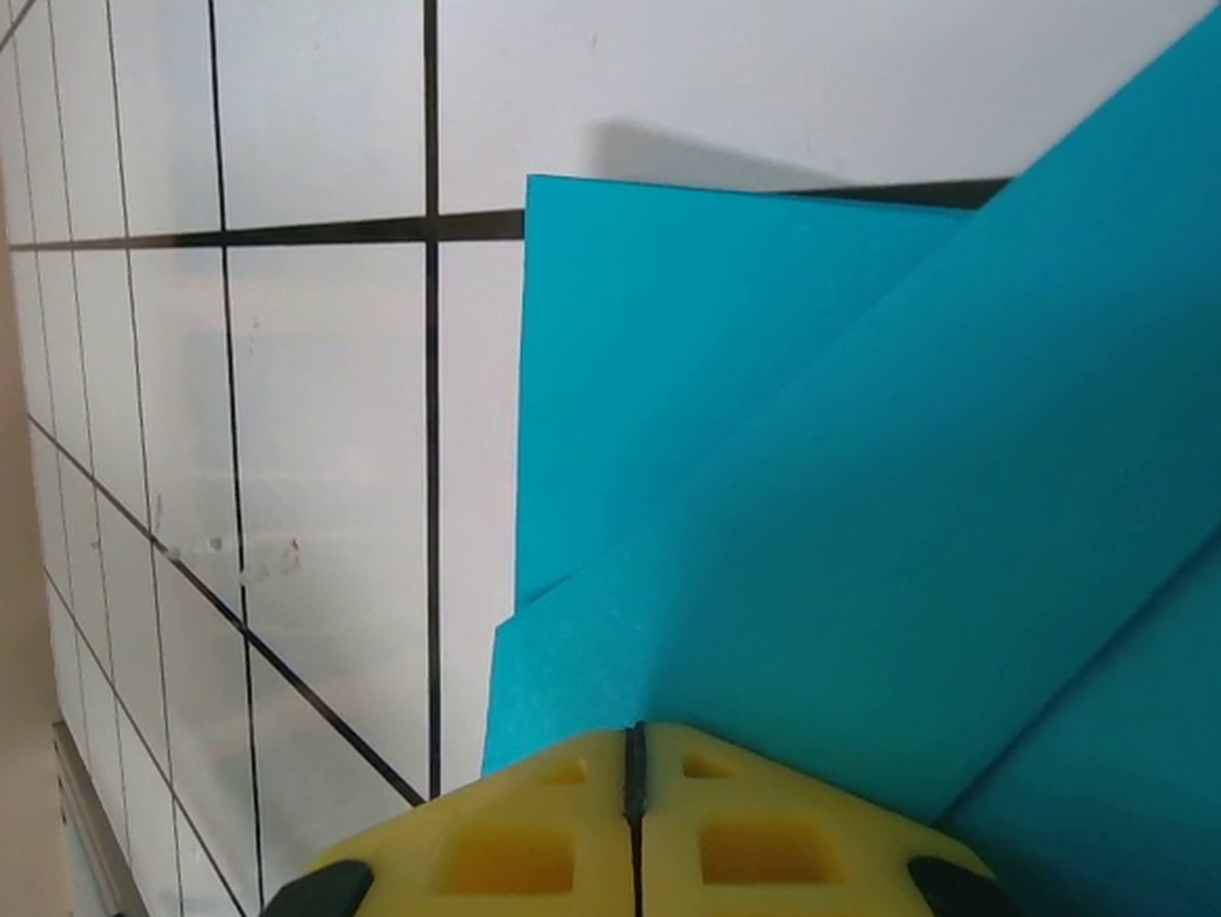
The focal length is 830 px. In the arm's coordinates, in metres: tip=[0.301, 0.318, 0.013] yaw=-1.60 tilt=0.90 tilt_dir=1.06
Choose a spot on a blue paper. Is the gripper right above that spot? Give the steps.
Blue paper: at (1136, 821)
Where the gripper would land: (674, 759)
Error right in the picture ~ 0.049 m
Error up in the picture ~ 0.011 m (measured in the arm's xy plane; from this camera angle, the point appears below the landing spot)
Picture right, in the arm's axes = (cos(yaw), sin(yaw)) = (cos(-1.60), sin(-1.60)) = (-0.029, -1.000)
Picture up, in the arm's axes = (-sin(yaw), cos(yaw)) = (1.000, -0.029)
Move = error right * picture right + error up * picture up = 0.049 * (-0.029, -1.000) + 0.011 * (1.000, -0.029) = (0.010, -0.049) m
New position = tip + move = (0.301, 0.318) + (0.010, -0.049) = (0.311, 0.269) m
Length of the move = sqrt(0.010**2 + (-0.049)**2) = 0.050 m
Lined up (within 0.02 m)? 0.050 >= 0.02, so no
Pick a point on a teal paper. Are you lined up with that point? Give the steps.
Teal paper: at (903, 555)
Where the gripper would land: (674, 759)
Error right in the picture ~ 0.031 m
Error up in the picture ~ 0.029 m
Picture right, in the arm's axes = (cos(yaw), sin(yaw)) = (cos(-1.60), sin(-1.60)) = (-0.029, -1.000)
Picture up, in the arm's axes = (-sin(yaw), cos(yaw)) = (1.000, -0.029)
Move = error right * picture right + error up * picture up = 0.031 * (-0.029, -1.000) + 0.029 * (1.000, -0.029) = (0.028, -0.032) m
New position = tip + move = (0.301, 0.318) + (0.028, -0.032) = (0.329, 0.286) m
Length of the move = sqrt(0.028**2 + (-0.032)**2) = 0.043 m
Lined up (within 0.02 m)? 0.043 >= 0.02, so no
